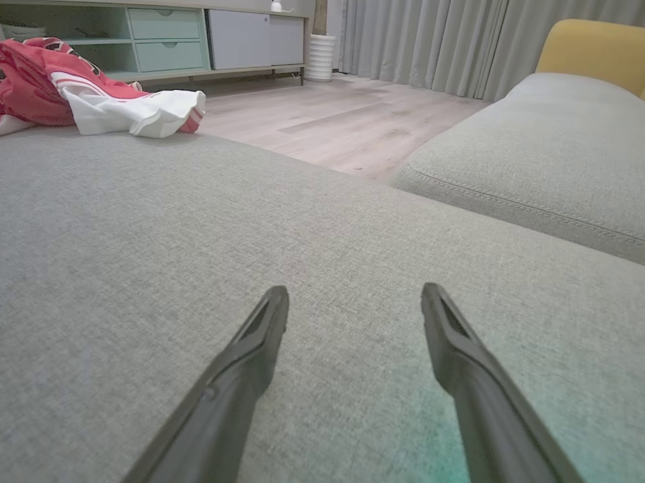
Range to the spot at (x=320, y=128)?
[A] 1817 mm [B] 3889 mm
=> A
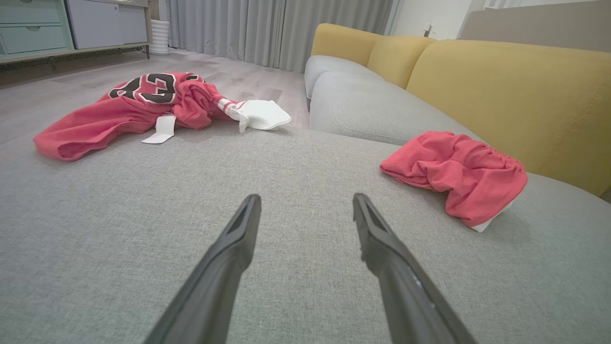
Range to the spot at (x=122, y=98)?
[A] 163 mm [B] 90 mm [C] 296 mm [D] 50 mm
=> C
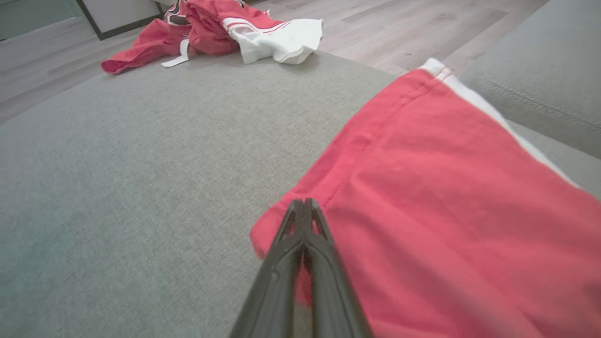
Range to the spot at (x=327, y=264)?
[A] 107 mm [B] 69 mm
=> B
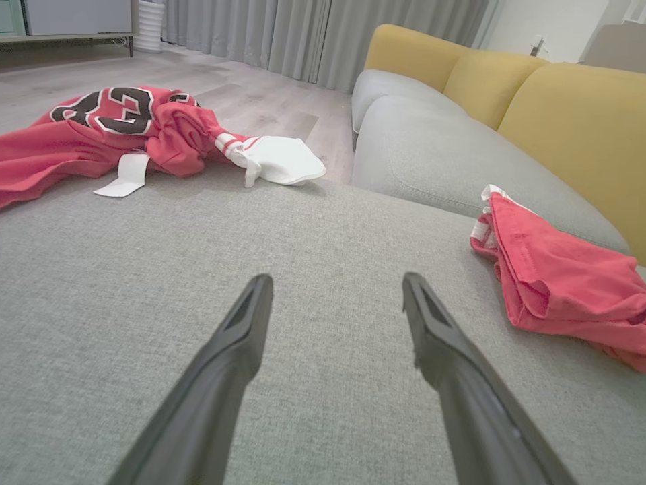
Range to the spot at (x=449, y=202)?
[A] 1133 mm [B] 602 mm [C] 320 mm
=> B
